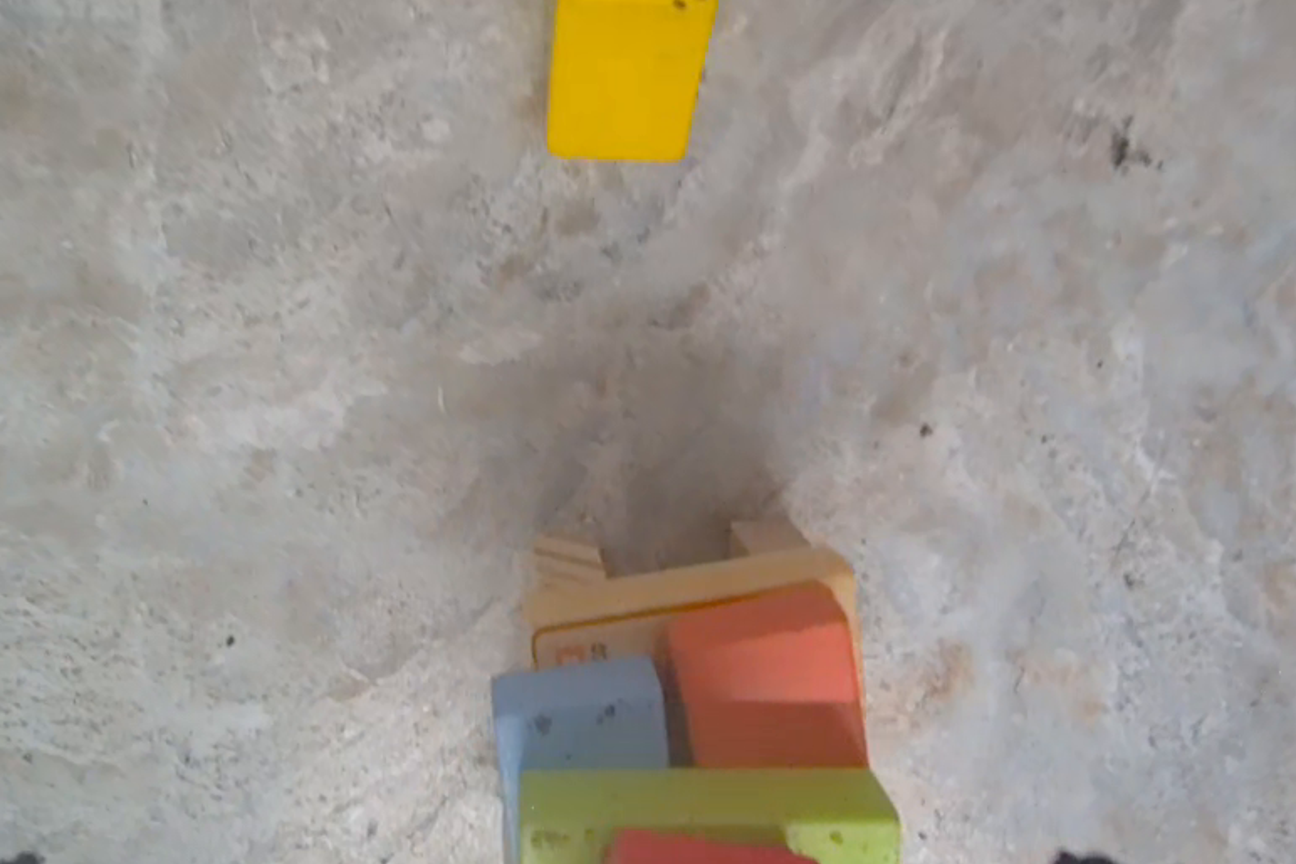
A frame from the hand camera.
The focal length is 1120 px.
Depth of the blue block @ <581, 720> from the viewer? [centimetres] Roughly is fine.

About 19 cm

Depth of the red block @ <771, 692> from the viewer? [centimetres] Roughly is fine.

About 19 cm

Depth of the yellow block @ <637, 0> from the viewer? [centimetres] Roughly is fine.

About 21 cm

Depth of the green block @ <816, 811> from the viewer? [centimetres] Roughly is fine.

About 18 cm

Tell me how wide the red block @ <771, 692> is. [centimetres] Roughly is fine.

About 3 cm

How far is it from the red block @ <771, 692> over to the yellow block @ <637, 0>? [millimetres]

About 116 mm

